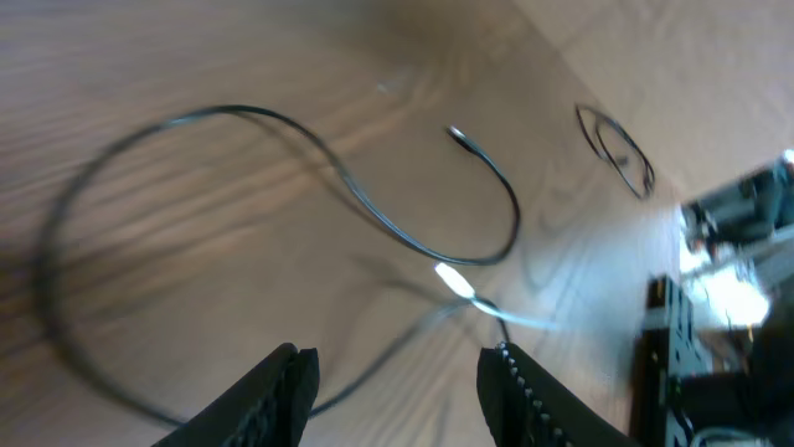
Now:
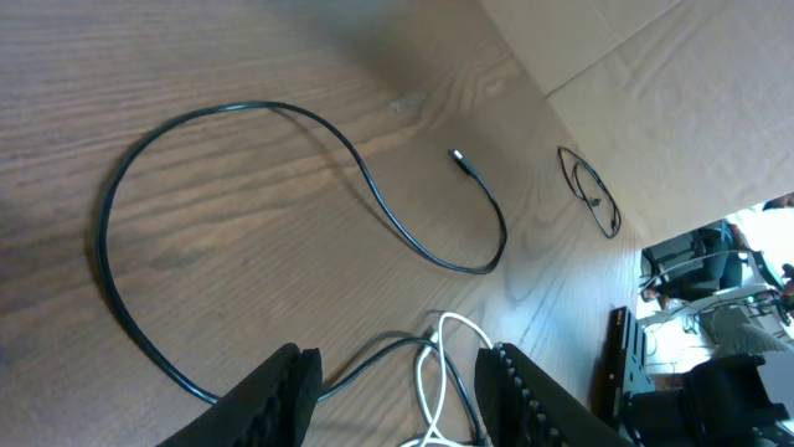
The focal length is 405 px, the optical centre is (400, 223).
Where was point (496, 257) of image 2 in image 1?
[510, 242]
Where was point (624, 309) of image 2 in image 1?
[664, 278]
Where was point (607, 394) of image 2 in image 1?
[651, 377]
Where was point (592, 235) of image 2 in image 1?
[622, 198]
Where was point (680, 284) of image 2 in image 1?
[730, 230]
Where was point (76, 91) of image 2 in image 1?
out of view
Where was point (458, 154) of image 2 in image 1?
[456, 131]
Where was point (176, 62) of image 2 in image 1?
[116, 79]
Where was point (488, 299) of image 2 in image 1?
[504, 290]
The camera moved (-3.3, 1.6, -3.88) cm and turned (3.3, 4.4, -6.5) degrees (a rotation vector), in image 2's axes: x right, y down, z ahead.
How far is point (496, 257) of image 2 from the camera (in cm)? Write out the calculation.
Same point in image 1: (510, 242)
Lens distortion: small
Without the rotation = (510, 242) rotated by (-3.3, -4.4, 6.5) degrees = (474, 275)
Parallax in x = 474 - 496 = -22 px
Pixels from centre = 474 - 400 = 74 px
Depth = (focal length * move right - pixels from centre * move ahead) / parallax = (405 * (-3.3) - 74 * (-3.88)) / (-22) = (-1336.5 - (-287.12)) / (-22) = -1049.38 / (-22) = 47.7 cm
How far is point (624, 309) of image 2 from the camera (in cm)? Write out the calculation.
Same point in image 1: (664, 278)
Lens distortion: small
Without the rotation = (664, 278) rotated by (-3.3, -4.4, 6.5) degrees = (616, 326)
Parallax in y = 326 - 309 = 17 px
Pixels from centre = 326 - 223 = 103 px
Depth = (focal length * move down - pixels from centre * move ahead) / parallax = (405 * 1.6 - 103 * (-3.88)) / 17 = (648 - (-399.64)) / 17 = 1047.64 / 17 = 61.6 cm
